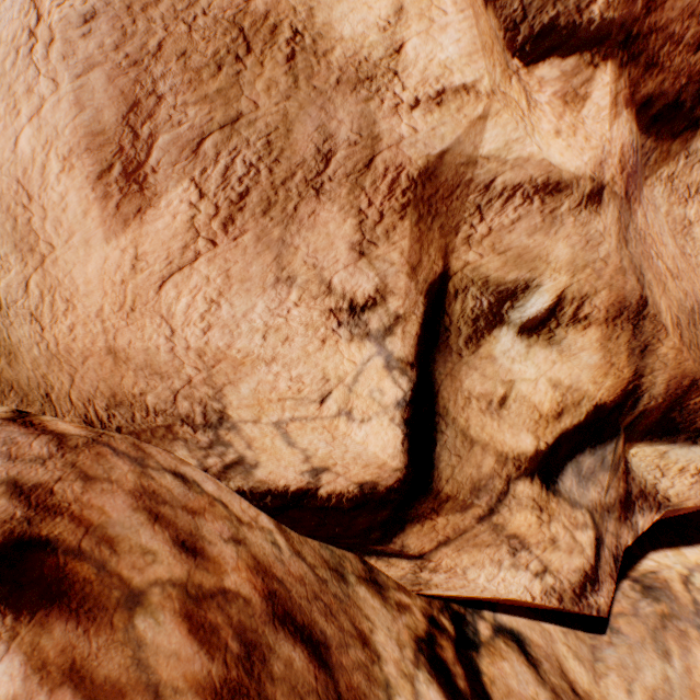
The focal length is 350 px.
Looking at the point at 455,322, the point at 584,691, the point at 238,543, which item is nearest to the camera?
the point at 238,543

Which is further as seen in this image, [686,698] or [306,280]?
[686,698]

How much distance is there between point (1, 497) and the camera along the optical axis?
1.91 metres

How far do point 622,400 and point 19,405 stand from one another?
5225 mm

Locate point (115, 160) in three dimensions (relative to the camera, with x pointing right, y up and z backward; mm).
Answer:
(-1363, 1101, -2037)

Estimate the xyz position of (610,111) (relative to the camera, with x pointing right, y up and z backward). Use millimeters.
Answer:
(2226, 2039, -2988)

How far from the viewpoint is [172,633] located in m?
1.74

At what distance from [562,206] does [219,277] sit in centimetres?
262

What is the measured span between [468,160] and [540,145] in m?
0.58

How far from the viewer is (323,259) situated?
2372 millimetres

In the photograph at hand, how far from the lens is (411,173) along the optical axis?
248 centimetres

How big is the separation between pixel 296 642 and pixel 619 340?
345cm

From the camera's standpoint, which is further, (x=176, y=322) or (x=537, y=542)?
(x=537, y=542)

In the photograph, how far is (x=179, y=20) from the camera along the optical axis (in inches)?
77.2

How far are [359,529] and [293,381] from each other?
4.68 ft

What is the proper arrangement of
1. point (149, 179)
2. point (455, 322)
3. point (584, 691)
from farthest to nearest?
point (584, 691) → point (455, 322) → point (149, 179)

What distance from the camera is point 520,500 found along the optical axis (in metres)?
3.06

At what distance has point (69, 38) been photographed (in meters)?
1.81

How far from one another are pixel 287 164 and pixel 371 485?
233 cm

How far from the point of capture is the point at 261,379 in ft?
7.68

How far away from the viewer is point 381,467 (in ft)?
8.45

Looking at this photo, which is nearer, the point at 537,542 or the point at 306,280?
the point at 306,280

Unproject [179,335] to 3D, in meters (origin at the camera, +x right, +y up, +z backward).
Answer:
(-1.11, 0.09, -2.27)
